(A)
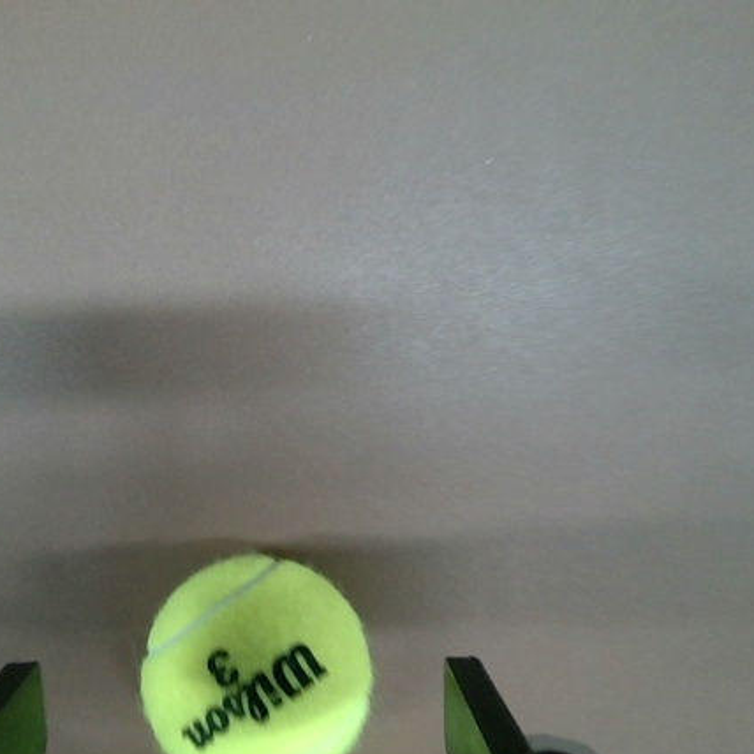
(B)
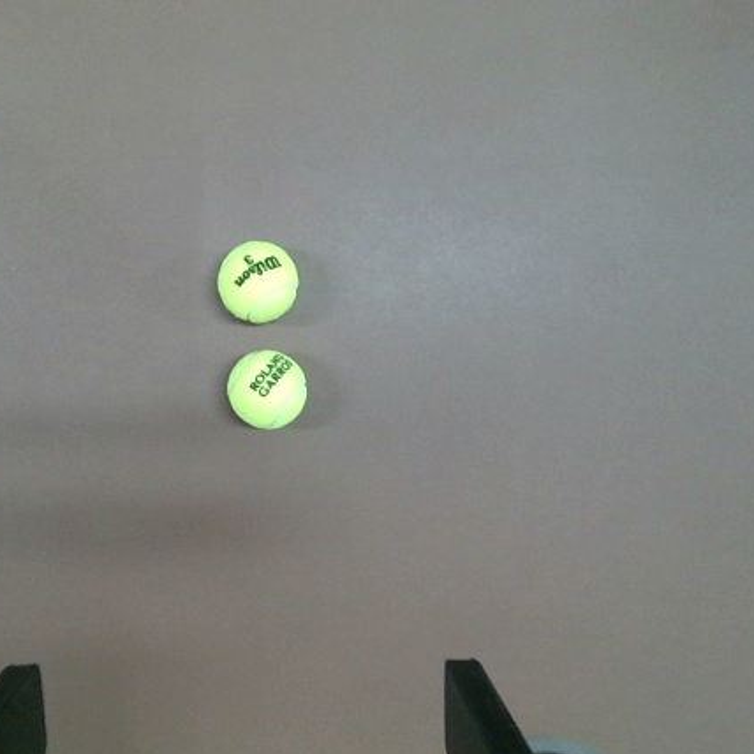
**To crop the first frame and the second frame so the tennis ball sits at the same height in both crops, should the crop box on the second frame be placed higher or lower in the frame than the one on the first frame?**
higher

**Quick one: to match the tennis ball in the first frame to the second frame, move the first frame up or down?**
up

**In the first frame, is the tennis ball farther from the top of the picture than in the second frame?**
yes

